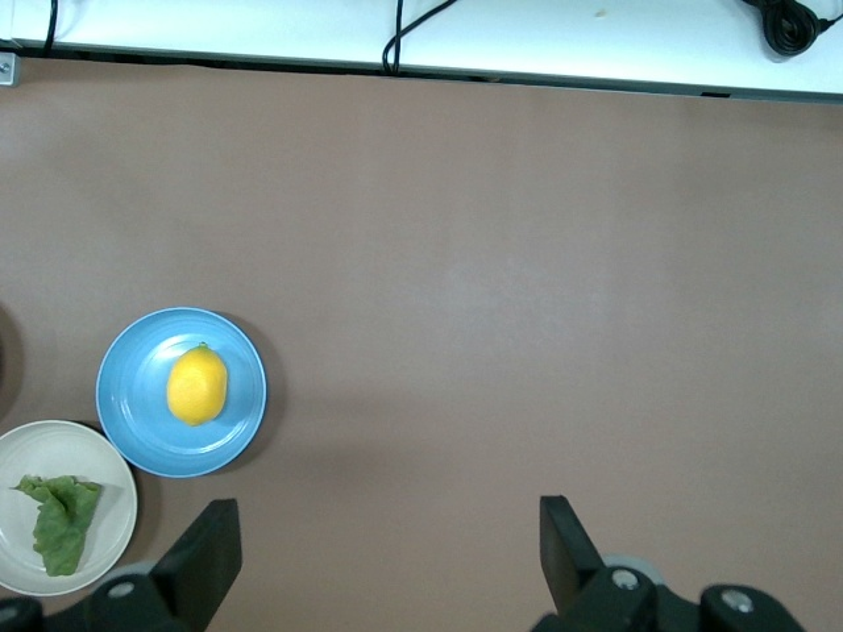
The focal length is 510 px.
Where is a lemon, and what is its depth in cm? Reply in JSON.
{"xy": [196, 387], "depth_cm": 55.6}
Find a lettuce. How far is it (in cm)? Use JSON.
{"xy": [59, 524], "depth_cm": 58.1}
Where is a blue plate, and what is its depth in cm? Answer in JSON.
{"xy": [138, 395], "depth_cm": 61.1}
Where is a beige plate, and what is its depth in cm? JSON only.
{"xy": [67, 445], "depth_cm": 60.5}
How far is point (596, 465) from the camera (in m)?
0.618
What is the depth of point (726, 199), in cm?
63.8
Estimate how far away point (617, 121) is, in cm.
64.3
